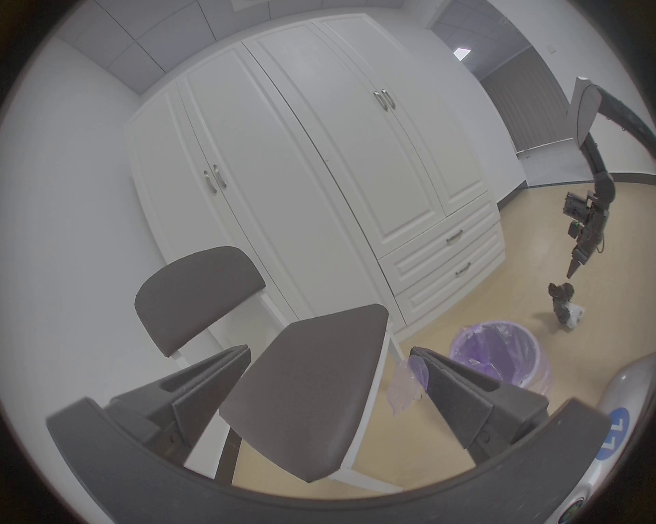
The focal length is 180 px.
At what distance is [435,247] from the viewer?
2.357 feet

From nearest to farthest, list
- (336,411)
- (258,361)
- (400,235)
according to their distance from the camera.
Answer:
(336,411), (258,361), (400,235)

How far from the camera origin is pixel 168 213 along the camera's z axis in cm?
58.0

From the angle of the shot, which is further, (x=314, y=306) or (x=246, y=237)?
(x=314, y=306)

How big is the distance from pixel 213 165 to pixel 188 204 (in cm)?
18.8

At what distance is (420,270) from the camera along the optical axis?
73.1cm

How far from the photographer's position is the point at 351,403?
212mm

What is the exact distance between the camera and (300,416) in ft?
0.73

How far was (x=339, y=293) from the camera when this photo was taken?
2.336ft

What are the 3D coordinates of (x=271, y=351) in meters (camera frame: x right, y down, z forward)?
(-0.162, 0.258, 0.465)

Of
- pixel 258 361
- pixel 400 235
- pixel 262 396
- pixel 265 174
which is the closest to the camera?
pixel 262 396

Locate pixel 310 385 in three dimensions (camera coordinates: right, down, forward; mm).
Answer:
(-31, 223, 281)

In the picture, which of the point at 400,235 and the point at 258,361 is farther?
the point at 400,235

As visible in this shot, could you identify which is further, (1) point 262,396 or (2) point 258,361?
(2) point 258,361

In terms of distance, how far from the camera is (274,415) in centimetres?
24.0

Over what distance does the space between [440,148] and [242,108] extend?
0.89 meters

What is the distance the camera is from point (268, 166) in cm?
60.2

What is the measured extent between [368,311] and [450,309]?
26.17 inches

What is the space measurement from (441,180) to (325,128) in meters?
0.56

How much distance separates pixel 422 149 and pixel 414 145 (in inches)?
1.64

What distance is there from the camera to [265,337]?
707 millimetres

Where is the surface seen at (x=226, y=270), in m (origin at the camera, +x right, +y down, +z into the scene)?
(-0.315, 0.025, 0.509)

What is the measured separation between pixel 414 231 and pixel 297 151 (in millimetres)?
575
